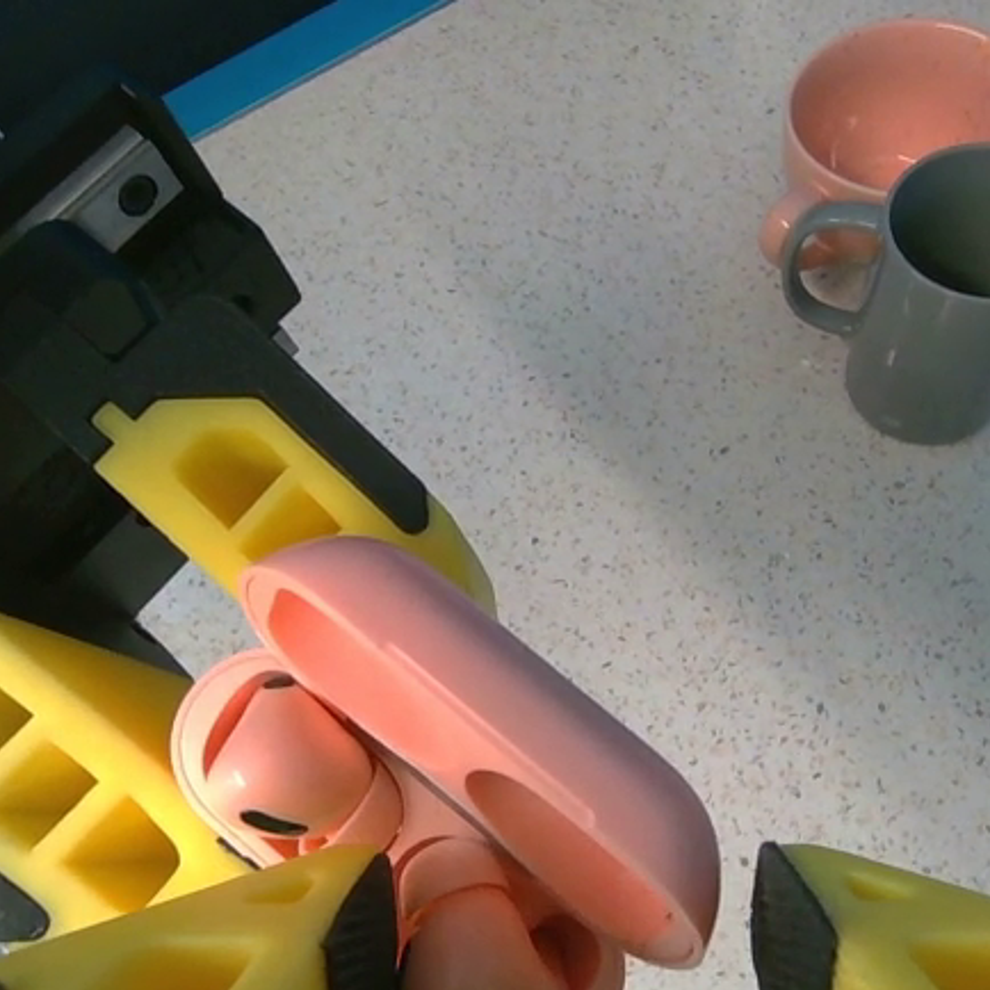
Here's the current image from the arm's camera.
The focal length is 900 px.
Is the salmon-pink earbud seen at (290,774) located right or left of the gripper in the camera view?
left
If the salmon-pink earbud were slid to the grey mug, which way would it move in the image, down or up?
up
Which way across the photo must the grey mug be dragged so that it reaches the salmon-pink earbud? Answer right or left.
left
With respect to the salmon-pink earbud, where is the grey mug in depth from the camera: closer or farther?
farther
